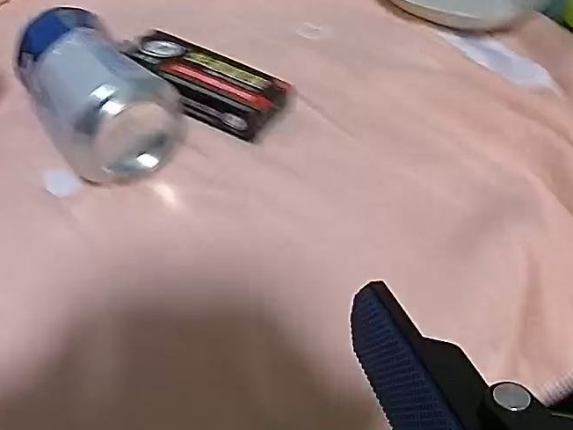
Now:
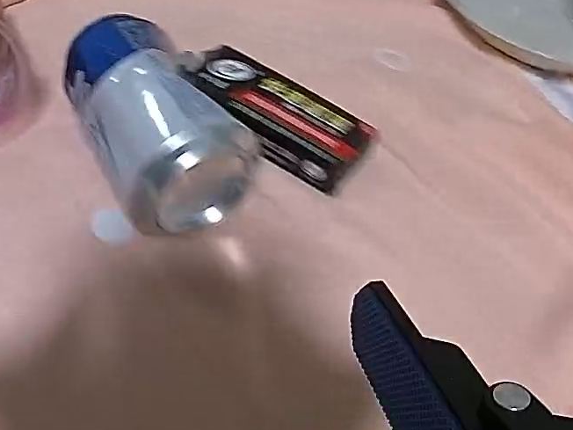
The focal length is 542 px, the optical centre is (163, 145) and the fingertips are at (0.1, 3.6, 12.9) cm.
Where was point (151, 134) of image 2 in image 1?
[82, 91]
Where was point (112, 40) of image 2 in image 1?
[53, 25]
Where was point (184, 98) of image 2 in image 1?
[111, 60]
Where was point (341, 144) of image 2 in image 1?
[258, 98]
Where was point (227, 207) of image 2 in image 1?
[159, 156]
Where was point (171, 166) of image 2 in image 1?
[99, 115]
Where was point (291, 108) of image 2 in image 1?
[214, 74]
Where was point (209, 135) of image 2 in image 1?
[131, 86]
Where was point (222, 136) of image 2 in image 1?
[144, 87]
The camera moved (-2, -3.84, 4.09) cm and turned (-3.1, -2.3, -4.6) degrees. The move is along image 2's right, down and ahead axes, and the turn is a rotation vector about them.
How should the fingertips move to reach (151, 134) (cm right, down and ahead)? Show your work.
Match in image 1: (82, 91)
Lens distortion: small
With the camera's turn undone = (82, 91) rotated by (3.1, 2.3, 4.6) degrees = (109, 56)
Parallax in y = 56 − 134 = -78 px
Pixels from centre = 56 − 145 = -89 px
Depth = (focal length × move down − pixels from centre × move ahead) ÷ parallax = (542 × (-3.84) − (-89) × 4.09) ÷ (-78) = (-2081.28 − (-364.01)) ÷ (-78) = -1717.27 ÷ (-78) = 22.0 cm
Right of the camera = (x − centre x) × depth ÷ focal length = (151 − 163) × 22.0 ÷ 542 = -0.5 cm
Down from the camera = (y − centre y) × depth ÷ focal length = (134 − 145) × 22.0 ÷ 542 = -0.4 cm
From the fingertips = (right, down, depth) − fingertips = (-0.5, -0.4, 22.0) − (0.1, 3.6, 12.9) = (-0.6, -4.0, 9.1) cm
Between the fingers? no
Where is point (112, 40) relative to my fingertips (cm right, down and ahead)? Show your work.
Match in image 1: (53, 25)
Lens distortion: small
With the camera's turn undone = (53, 25) rotated by (3.1, 2.3, 4.6) degrees = (85, -13)
Parallax in y = -13 − 40 = -53 px
Pixels from centre = -13 − 145 = -158 px
Depth = (focal length × move down − pixels from centre × move ahead) ÷ parallax = (542 × (-3.84) − (-158) × 4.09) ÷ (-53) = (-2081.28 − (-646.22)) ÷ (-53) = -1435.06 ÷ (-53) = 27.1 cm
Right of the camera = (x − centre x) × depth ÷ focal length = (112 − 163) × 27.1 ÷ 542 = -2.6 cm
Down from the camera = (y − centre y) × depth ÷ focal length = (40 − 145) × 27.1 ÷ 542 = -5.2 cm
From the fingertips = (right, down, depth) − fingertips = (-2.6, -5.2, 27.1) − (0.1, 3.6, 12.9) = (-2.7, -8.8, 14.2) cm
Between the fingers? no
